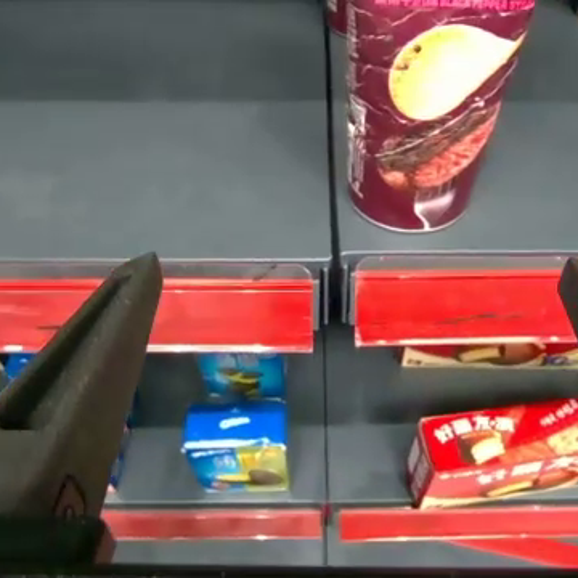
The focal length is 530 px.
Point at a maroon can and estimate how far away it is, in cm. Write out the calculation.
Location: (434, 105)
Edge pixels: (349, 115), (498, 115)
Size in pixels = 498 - 349 = 149 px
True size ~ 6.5 cm
Depth = focal length * true size / size in pixels = 530 * 6.5 / 149 = 23.1 cm
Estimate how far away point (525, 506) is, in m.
0.559
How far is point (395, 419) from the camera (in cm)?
61.2
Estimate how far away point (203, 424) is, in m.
0.484
